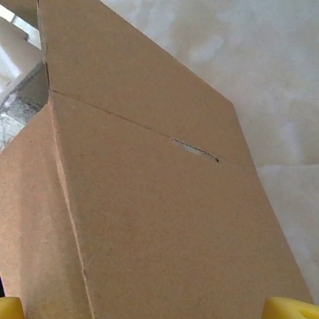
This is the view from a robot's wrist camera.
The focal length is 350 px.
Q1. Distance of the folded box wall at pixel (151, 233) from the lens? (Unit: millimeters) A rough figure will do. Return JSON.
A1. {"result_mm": 99}

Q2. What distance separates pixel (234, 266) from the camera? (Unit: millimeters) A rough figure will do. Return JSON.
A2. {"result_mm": 133}

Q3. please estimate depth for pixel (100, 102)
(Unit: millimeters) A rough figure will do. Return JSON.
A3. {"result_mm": 107}

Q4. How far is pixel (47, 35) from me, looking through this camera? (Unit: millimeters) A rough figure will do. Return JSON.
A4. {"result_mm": 101}

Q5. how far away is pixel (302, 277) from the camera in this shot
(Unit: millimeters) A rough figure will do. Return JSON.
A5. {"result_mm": 185}

